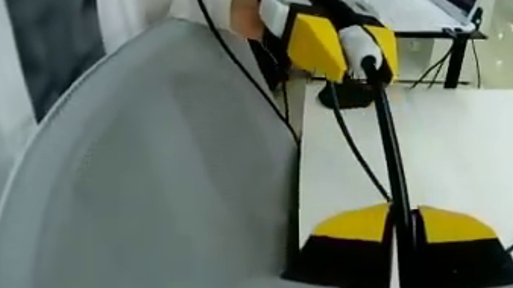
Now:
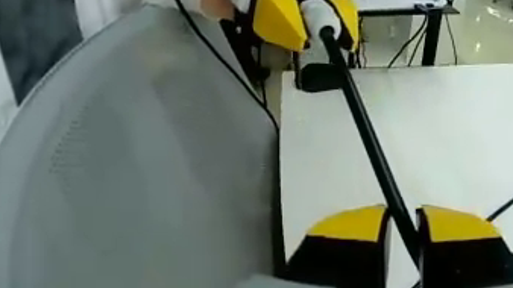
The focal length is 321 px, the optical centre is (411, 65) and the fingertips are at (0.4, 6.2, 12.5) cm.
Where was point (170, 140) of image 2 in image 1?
[193, 155]
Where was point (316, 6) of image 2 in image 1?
[355, 35]
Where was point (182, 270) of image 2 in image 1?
[197, 278]
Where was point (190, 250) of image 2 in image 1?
[206, 259]
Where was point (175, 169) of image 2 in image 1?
[196, 182]
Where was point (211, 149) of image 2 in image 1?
[233, 163]
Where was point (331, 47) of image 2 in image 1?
[372, 78]
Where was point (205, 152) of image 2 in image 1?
[227, 166]
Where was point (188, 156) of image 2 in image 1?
[210, 171]
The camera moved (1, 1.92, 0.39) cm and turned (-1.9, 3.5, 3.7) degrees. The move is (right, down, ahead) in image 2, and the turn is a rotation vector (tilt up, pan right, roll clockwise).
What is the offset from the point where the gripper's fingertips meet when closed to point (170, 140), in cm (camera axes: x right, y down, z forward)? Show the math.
Match in image 1: (193, 155)
Lens distortion: too large to triangulate
Estimated depth ≈ 22.3 cm
Right of the camera ≈ -21.6 cm
Down from the camera ≈ 6.8 cm
Offset = (right, down, depth) - fingertips = (-21.6, 6.8, 22.3) - (0.4, 6.2, 12.5) = (-22.0, 0.6, 9.8) cm
Would the fingertips close on that exact spot? no
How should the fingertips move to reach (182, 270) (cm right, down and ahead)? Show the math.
Match in image 1: (197, 278)
Lens distortion: too large to triangulate
Estimated depth ≈ 16.3 cm
Right of the camera ≈ -17.9 cm
Down from the camera ≈ 16.1 cm
Offset = (right, down, depth) - fingertips = (-17.9, 16.1, 16.3) - (0.4, 6.2, 12.5) = (-18.3, 9.9, 3.8) cm
Would the fingertips close on that exact spot? no
